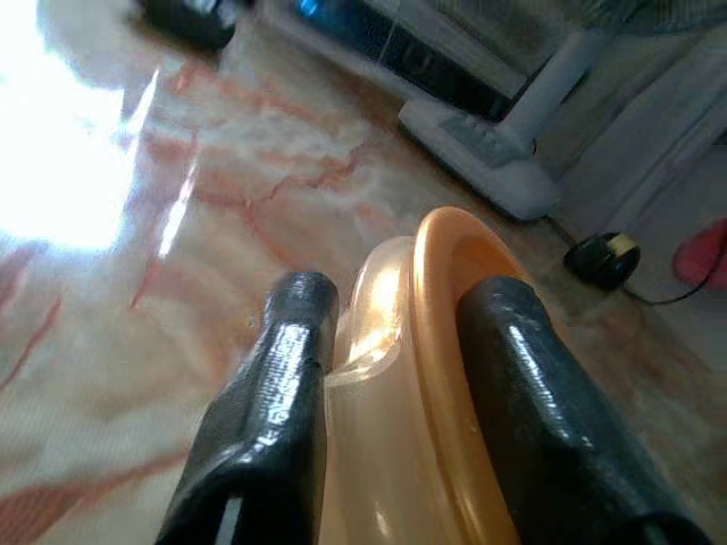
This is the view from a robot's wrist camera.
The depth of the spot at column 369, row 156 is 42.7 cm.
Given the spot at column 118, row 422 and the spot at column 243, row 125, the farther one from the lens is the spot at column 243, row 125.
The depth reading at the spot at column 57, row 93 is 23.7 cm.
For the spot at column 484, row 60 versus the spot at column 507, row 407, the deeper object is the spot at column 484, row 60.
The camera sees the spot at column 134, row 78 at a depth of 29.3 cm.
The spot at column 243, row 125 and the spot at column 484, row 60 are 56.8 cm apart.
